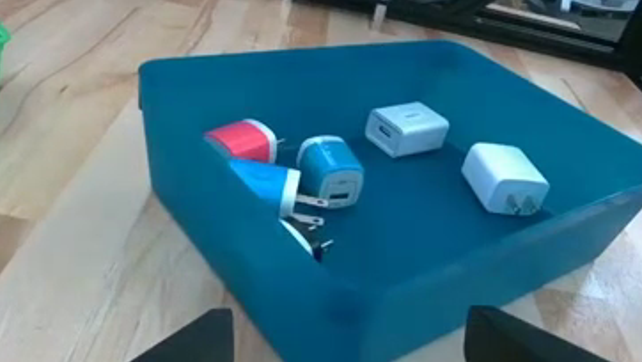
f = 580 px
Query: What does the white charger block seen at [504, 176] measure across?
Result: 5.1 cm
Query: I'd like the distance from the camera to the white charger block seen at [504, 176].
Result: 36.0 cm
